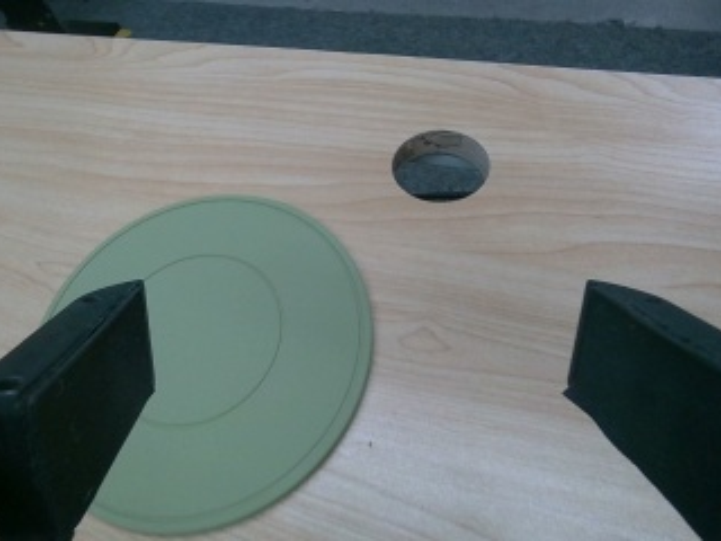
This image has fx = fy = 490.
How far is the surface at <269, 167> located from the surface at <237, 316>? ~3.6 in
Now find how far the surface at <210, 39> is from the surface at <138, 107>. ~46.7 in
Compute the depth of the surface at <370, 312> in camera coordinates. ~8.7 in
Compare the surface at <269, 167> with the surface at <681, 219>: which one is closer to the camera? the surface at <681, 219>
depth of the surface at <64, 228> ~10.2 in
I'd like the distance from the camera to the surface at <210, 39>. ~52.3 in
